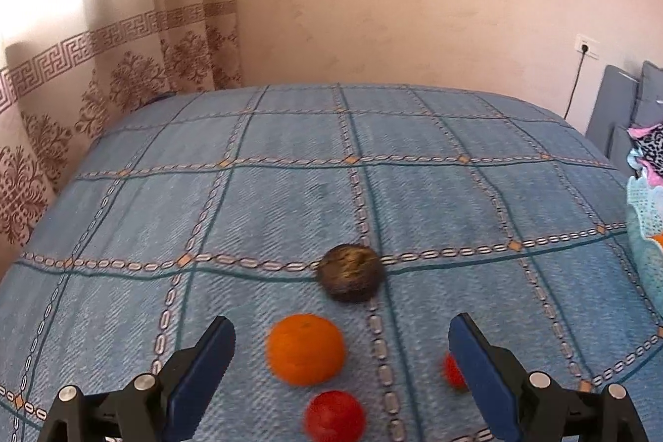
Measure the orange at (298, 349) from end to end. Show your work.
Physical size ~ 3.9 cm
Opposite edges: (265, 349), (346, 349)
Size in pixels = 346 - 265 = 81 px
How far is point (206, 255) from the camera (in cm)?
19.8
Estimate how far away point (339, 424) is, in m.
0.116
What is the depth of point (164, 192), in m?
0.248
